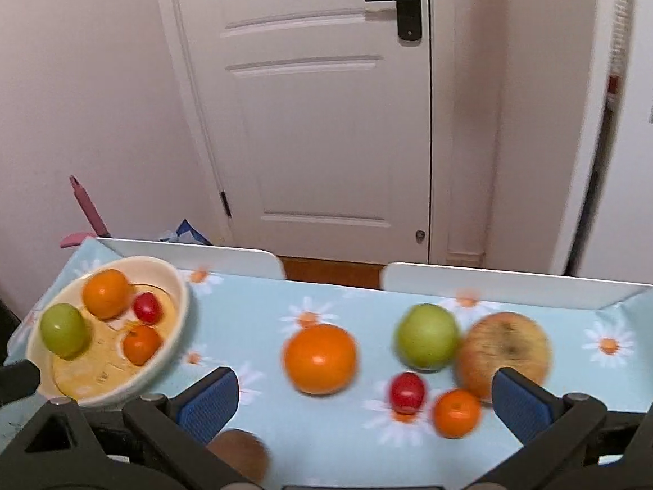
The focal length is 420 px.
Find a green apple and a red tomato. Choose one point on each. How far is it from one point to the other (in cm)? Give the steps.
Green apple: pixel (427, 335), depth ≈ 31.8 cm
Red tomato: pixel (408, 391), depth ≈ 30.3 cm
Difference across the image ≈ 4.3 cm
Depth difference = 31.8 - 30.3 = 1.5 cm
Distance = √(difference across the image² + depth difference²) = √(4.3² + 1.5²) = 4.6 cm
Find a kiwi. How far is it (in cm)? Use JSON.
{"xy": [239, 456], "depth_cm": 26.1}
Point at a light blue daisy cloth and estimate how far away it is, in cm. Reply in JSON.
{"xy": [244, 321], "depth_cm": 39.9}
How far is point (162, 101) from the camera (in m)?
1.155
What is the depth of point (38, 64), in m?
0.660
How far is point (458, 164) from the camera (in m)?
1.228
